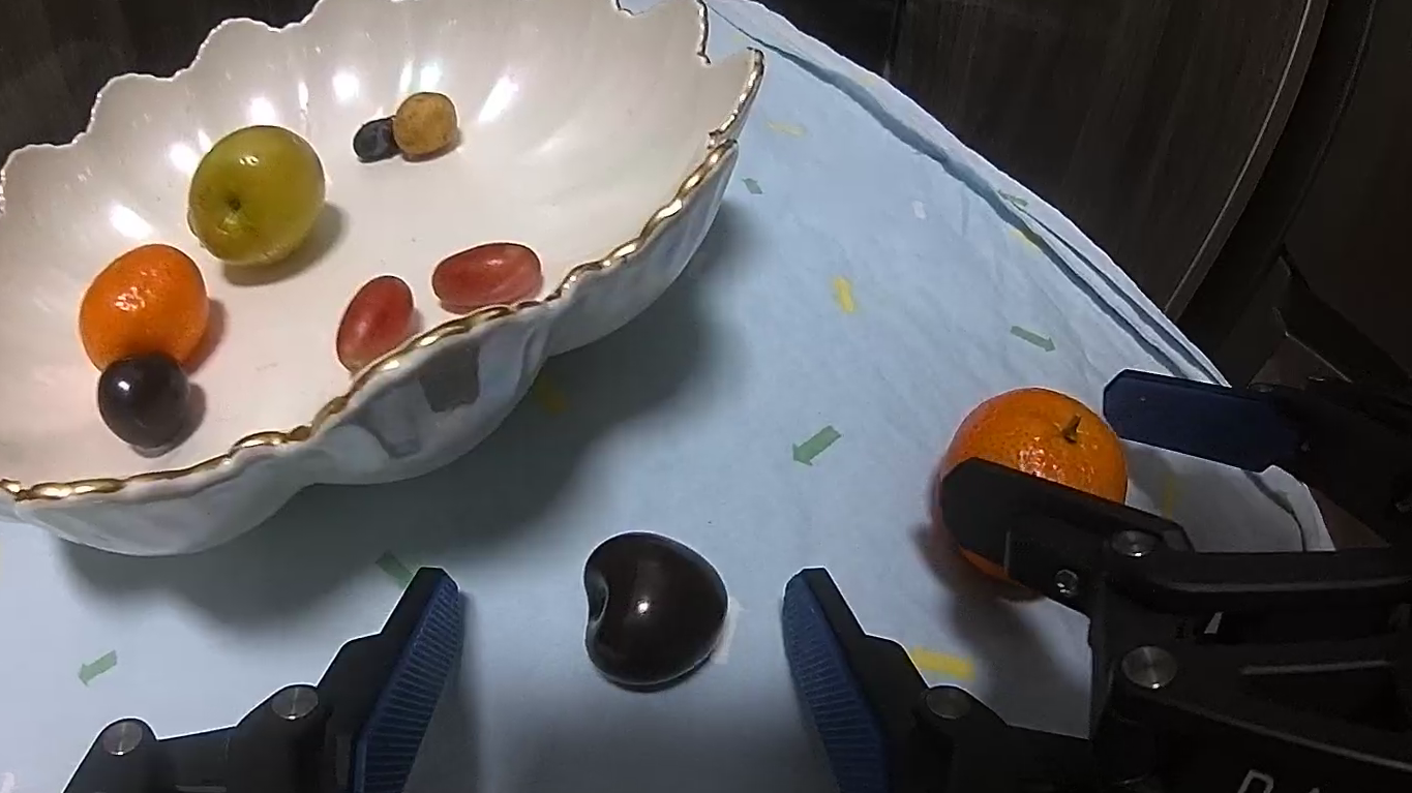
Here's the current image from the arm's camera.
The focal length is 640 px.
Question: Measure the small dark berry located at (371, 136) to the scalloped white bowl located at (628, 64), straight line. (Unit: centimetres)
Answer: 10.6 centimetres.

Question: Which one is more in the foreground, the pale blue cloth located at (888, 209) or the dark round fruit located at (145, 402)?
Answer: The dark round fruit.

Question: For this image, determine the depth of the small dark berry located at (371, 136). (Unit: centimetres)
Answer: 22.4 centimetres.

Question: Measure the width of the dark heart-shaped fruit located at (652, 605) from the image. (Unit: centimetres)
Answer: 2.6 centimetres.

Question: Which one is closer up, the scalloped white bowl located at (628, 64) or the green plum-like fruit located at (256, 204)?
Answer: The green plum-like fruit.

